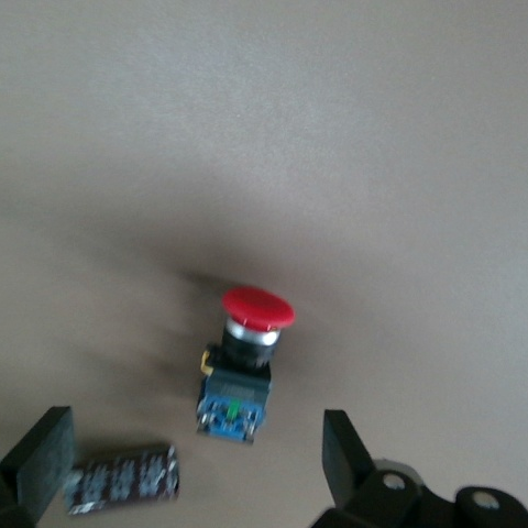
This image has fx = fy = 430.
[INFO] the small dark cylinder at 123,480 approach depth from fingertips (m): 0.071
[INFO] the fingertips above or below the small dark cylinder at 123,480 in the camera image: above
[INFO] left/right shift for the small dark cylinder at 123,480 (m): left by 0.050
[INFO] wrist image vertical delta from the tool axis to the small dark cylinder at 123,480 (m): down by 0.072
